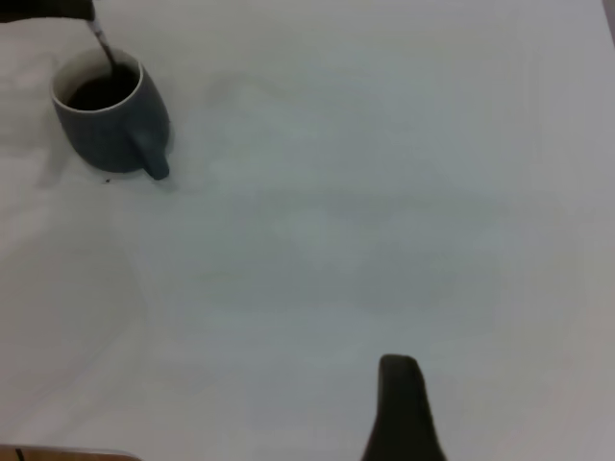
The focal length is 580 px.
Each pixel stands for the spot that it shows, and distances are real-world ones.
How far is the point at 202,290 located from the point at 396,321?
0.167 meters

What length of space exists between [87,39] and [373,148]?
1.113 ft

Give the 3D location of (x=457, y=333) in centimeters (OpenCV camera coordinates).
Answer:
(12.9, 8.1, 48.5)

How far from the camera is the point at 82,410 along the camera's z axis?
45.2 cm

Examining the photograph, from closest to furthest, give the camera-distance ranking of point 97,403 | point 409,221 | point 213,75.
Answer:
point 97,403 < point 409,221 < point 213,75

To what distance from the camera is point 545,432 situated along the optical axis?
44.7cm

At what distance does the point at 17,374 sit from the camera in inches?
18.36

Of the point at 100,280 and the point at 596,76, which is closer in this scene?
the point at 100,280

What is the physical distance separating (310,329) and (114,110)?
24.5 centimetres

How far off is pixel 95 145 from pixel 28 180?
0.090 m

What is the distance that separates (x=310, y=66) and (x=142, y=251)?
272 millimetres

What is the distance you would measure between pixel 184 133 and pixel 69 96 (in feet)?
0.358

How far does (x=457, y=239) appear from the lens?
1.738 ft

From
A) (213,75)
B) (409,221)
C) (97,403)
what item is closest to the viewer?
(97,403)

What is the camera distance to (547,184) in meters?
0.560

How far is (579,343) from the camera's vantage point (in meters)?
0.482

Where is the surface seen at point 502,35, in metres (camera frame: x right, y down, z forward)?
(0.223, -0.224, 0.659)

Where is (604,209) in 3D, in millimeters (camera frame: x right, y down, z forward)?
(280, -24, 547)

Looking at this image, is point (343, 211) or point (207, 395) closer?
point (207, 395)

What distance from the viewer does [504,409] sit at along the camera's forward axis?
455mm

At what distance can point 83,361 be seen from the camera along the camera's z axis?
0.471 m

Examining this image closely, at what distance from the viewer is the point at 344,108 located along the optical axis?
23.80 inches

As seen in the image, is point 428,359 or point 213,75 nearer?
point 428,359
